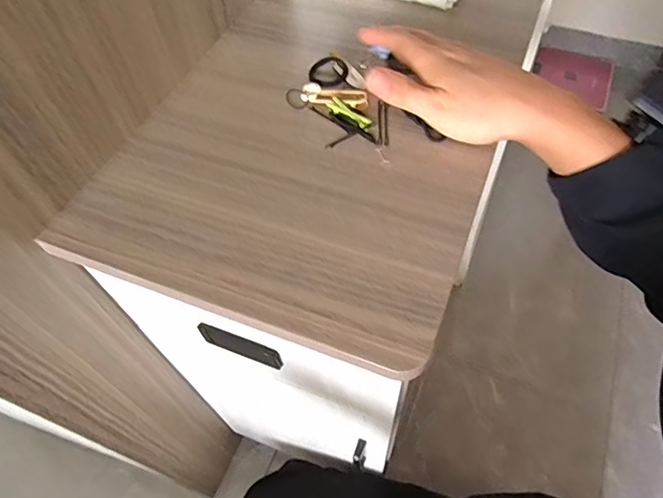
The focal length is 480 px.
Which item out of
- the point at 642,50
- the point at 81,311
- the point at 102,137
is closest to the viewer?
the point at 102,137

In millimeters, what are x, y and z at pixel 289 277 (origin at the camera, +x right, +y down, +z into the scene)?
(-29, 20, 345)

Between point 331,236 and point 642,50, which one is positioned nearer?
point 331,236

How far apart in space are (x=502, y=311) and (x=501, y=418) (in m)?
0.233

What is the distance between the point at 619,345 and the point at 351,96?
900 mm

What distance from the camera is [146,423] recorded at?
60.0 cm

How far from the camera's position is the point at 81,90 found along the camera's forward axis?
1.211ft

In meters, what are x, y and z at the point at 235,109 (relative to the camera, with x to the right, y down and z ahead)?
(-0.086, -0.125, 0.441)

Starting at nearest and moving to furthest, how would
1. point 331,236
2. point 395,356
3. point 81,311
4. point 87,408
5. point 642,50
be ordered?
point 395,356 < point 331,236 < point 81,311 < point 87,408 < point 642,50

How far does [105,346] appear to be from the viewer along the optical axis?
0.484 m

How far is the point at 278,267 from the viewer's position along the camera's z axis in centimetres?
34.9

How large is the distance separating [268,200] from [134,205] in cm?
10.5

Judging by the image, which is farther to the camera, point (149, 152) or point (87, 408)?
point (87, 408)

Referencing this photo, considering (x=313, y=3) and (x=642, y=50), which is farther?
(x=642, y=50)

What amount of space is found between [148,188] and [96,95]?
0.258 feet

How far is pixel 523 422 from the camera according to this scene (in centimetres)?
96.4

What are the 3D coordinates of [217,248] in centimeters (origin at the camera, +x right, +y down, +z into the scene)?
(-8.3, 0.0, 36.0)

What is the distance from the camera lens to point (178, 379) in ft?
2.101

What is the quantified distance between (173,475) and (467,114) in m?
0.643

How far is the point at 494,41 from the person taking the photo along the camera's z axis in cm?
48.4

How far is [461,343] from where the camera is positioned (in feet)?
3.425

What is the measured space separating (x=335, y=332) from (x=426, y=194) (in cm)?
13.7

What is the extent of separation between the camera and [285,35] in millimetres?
506
